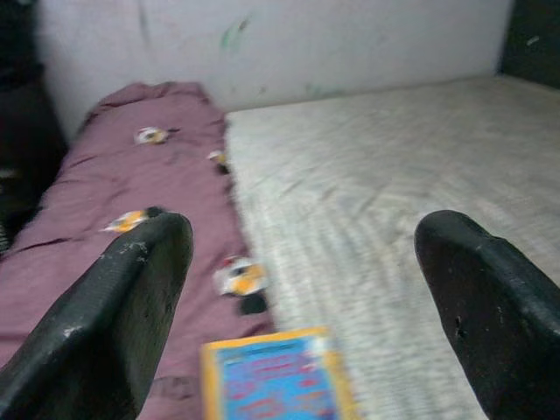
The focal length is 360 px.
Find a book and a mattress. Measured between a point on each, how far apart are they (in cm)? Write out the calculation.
Book: at (281, 375), depth ~ 41.3 cm
Mattress: at (339, 177), depth ~ 85.3 cm
Gap across the image ~ 30.1 cm
Depth gap = 85.3 - 41.3 = 44.0 cm
Total distance = sqrt(gap across the image**2 + depth gap**2) = sqrt(30.1**2 + 44.0**2) = 53.3 cm
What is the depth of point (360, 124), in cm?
112.2
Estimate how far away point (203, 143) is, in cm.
101.8
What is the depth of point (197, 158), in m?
0.937
